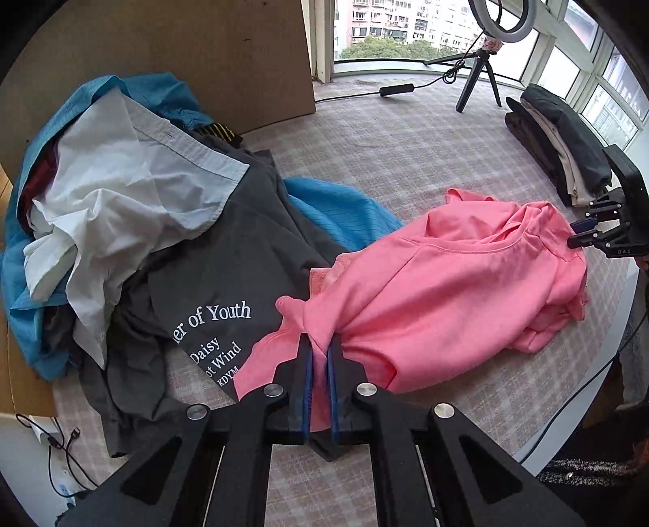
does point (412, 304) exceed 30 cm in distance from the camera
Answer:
no
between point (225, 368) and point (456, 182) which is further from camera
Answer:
Point (456, 182), it's more distant.
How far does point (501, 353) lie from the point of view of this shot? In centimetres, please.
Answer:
It's about 23 cm away.
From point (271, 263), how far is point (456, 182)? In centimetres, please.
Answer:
approx 29 cm
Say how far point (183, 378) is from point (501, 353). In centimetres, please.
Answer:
They're about 36 cm apart.
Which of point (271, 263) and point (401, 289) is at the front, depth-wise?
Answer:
The nearer one is point (401, 289).
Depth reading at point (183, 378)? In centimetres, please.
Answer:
22 cm, roughly.
